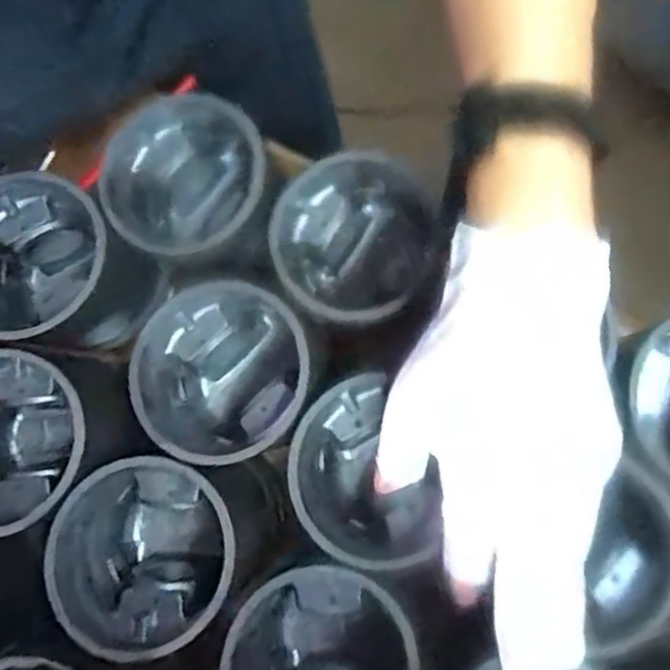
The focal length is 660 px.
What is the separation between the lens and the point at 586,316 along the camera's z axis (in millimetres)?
262

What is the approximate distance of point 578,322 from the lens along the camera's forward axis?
26.2 centimetres

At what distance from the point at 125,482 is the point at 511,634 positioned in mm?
219

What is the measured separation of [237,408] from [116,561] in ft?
0.33

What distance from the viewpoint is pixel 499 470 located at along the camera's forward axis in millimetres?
283

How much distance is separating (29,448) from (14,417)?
0.069 ft

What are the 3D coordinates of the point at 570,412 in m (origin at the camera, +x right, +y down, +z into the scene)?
(0.099, 0.031, 0.269)

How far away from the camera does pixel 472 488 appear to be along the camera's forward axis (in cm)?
29.0

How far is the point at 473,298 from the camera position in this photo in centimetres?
25.7

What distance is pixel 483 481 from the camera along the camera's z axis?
0.29 m

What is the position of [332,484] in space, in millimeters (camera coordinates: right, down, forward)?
(3, 83, 399)

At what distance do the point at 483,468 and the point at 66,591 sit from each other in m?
0.21

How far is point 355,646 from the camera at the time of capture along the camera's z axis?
38.8 cm

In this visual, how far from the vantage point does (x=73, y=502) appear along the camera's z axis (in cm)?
36.8

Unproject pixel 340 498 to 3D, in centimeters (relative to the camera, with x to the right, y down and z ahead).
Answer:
(0.7, 9.1, 39.8)

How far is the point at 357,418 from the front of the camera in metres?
0.35
